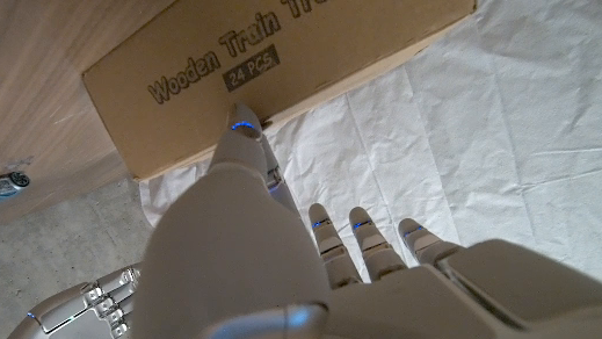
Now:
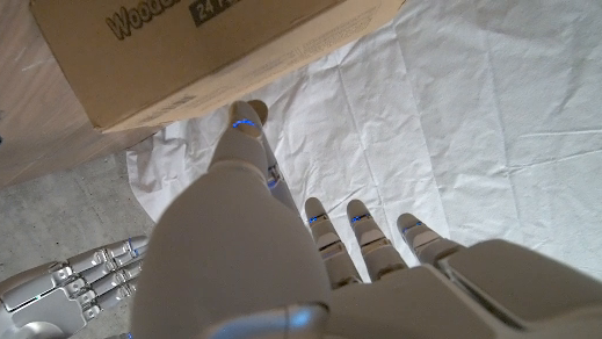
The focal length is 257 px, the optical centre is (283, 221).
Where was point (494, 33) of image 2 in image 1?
[500, 56]
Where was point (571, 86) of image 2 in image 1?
[581, 105]
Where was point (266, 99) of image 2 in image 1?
[274, 122]
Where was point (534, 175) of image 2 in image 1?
[547, 193]
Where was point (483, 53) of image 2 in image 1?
[489, 76]
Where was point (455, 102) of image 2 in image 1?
[463, 123]
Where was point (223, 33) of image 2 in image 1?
[249, 96]
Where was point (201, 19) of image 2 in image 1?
[233, 85]
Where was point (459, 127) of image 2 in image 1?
[469, 146]
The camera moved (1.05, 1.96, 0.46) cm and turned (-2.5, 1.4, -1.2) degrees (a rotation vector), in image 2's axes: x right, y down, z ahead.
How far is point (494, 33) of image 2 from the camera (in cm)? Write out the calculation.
Match in image 1: (500, 56)
Lens distortion: small, but non-square pixels can throw off triangulation
Estimated depth ≈ 41.5 cm
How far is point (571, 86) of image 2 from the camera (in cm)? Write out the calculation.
Match in image 1: (581, 105)
Lens distortion: small, but non-square pixels can throw off triangulation
Estimated depth ≈ 40.2 cm
